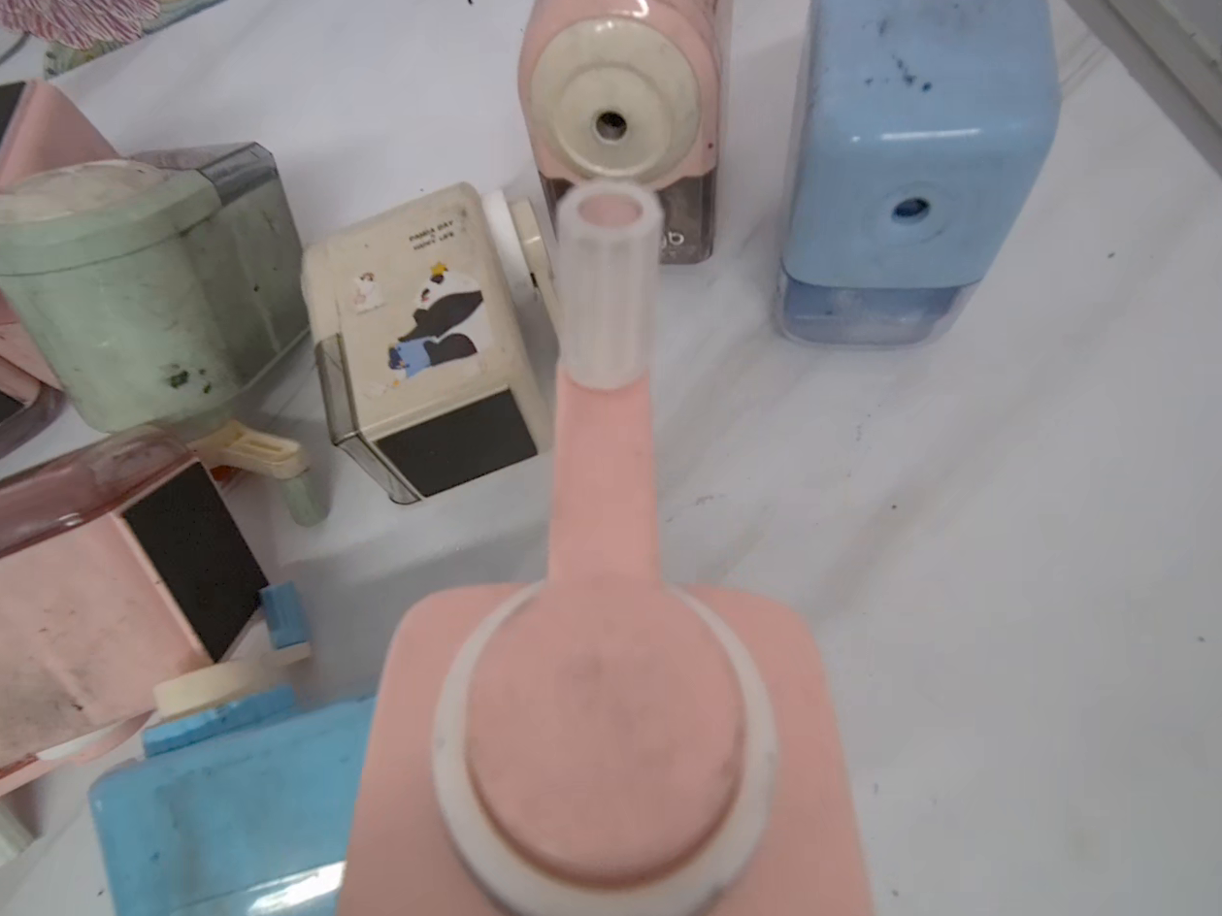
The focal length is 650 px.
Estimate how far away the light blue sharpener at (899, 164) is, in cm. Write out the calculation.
Real size ≈ 5.3 cm
Edges: (794, 154), (1036, 177)
Size in the image = sqrt((1036 - 794)^2 + (177 - 154)^2) = 243 px
Depth = focal length * real size / size in the image = 650 * 5.3 / 243 = 14.2 cm
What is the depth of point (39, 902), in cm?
20.2
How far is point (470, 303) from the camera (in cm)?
18.4
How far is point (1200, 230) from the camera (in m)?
0.203
